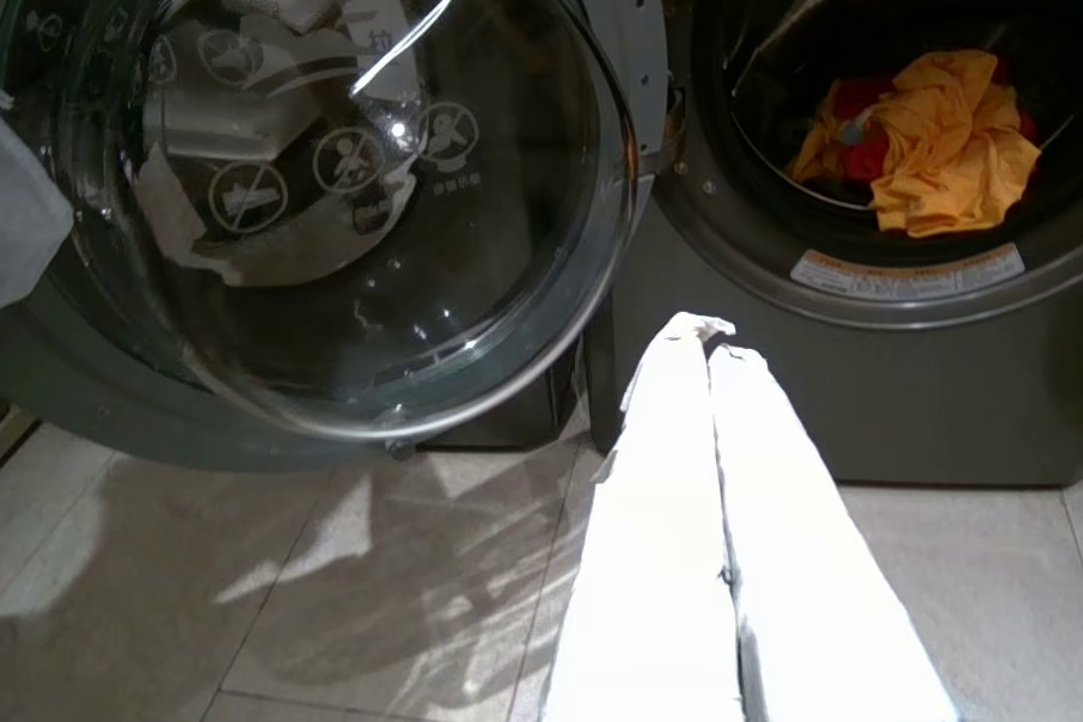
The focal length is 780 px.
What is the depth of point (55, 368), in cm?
49.5
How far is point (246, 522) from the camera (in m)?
1.035
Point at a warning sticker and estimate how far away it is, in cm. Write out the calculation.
Pixel: (905, 276)
Edge pixels: (790, 277), (1022, 270)
Span in pixels = √((1022 - 790)² + (277 - 270)²) = 232 px
Actual span ≈ 24.5 cm
Depth = focal length · actual span / span in pixels = 780 · 24.5 / 232 = 82.4 cm
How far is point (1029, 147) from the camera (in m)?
0.812
